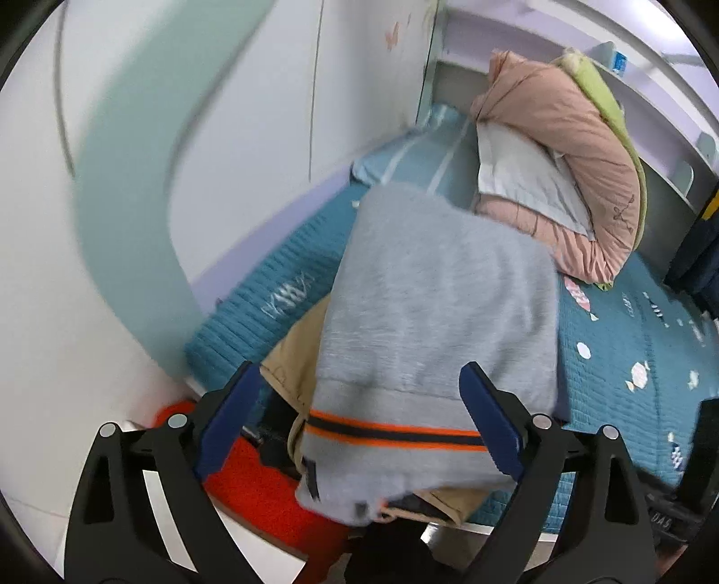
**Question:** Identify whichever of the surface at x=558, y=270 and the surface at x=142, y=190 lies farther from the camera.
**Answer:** the surface at x=558, y=270

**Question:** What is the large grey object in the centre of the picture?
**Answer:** A piece of clothing

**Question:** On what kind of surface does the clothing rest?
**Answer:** A blue quilted bed cover

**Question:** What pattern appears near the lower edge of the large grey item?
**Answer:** Orange and black stripes

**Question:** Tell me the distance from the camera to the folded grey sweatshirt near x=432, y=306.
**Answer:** 21.6 cm

